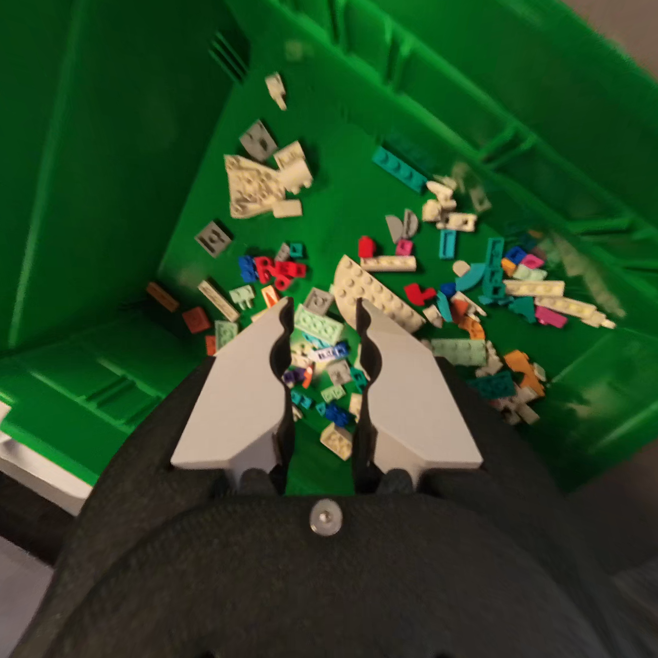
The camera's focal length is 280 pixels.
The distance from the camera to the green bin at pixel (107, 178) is 12.7 cm.
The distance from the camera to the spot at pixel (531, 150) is 8.8 cm.
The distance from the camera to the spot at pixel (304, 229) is 17.2 cm.
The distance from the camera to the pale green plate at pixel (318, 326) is 18.6 cm.
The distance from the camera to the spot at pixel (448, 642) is 3.8 cm.
